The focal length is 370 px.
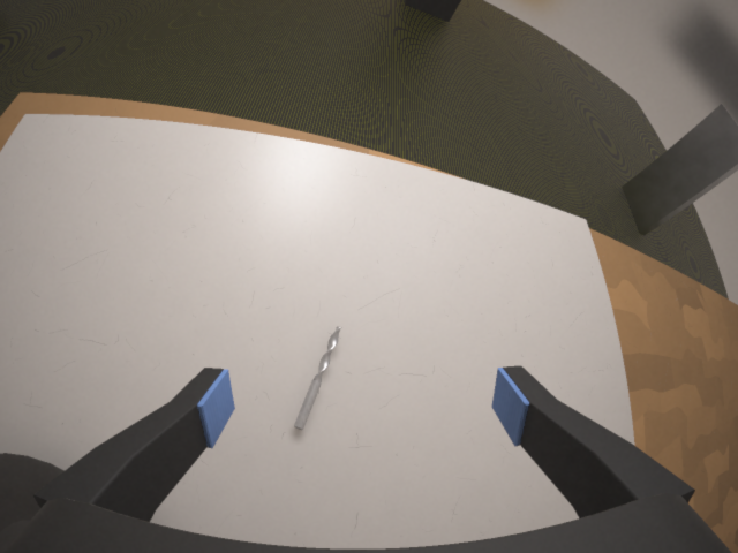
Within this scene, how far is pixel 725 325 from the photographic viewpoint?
1.608 feet

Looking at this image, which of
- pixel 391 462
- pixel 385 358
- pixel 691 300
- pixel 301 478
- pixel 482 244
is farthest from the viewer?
pixel 691 300

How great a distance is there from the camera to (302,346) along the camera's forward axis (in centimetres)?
21.8

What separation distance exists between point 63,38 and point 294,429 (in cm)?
239.4

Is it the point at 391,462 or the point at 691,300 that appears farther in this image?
the point at 691,300

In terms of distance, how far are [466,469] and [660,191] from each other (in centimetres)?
276.4

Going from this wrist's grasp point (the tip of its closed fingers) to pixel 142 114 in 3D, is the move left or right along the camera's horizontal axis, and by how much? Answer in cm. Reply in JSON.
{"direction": "left", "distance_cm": 18.9}

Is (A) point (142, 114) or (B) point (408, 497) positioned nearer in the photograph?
(B) point (408, 497)

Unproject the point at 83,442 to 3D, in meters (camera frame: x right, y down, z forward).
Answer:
(-0.160, 0.094, 0.147)

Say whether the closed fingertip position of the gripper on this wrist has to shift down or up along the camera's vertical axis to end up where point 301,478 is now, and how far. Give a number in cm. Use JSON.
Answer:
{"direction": "down", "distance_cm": 7.5}

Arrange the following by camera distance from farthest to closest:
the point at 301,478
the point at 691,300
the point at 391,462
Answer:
the point at 691,300 → the point at 391,462 → the point at 301,478

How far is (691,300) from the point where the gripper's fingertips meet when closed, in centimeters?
63.2

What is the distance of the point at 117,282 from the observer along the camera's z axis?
0.191 meters

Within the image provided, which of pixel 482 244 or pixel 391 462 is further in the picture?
pixel 482 244

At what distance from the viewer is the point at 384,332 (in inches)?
9.47

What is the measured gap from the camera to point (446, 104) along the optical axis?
186.8 centimetres

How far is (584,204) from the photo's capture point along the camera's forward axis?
196.0 cm

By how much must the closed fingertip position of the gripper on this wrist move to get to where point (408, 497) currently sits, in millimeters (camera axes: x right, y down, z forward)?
(27, 97, 76)

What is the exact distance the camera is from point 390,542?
182mm

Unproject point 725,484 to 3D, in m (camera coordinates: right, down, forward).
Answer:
(0.576, 0.336, 0.317)

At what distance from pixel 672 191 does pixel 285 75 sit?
2544 millimetres

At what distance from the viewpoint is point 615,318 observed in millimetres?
338

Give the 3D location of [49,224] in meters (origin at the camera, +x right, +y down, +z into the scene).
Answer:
(-0.224, -0.037, 0.185)

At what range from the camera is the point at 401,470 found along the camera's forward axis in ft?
0.670

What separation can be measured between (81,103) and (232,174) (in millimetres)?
177

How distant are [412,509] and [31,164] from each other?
0.377 meters

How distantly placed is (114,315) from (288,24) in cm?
220.3
